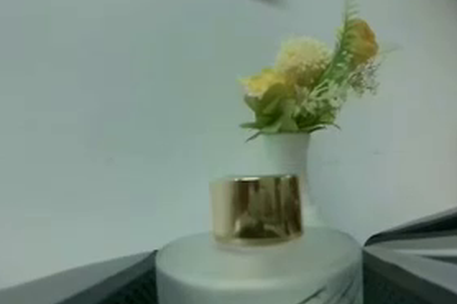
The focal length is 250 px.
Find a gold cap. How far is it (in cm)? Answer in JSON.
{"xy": [252, 209], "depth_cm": 7.4}
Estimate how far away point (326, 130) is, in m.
0.441
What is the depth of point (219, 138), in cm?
33.5
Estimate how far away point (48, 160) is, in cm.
22.7
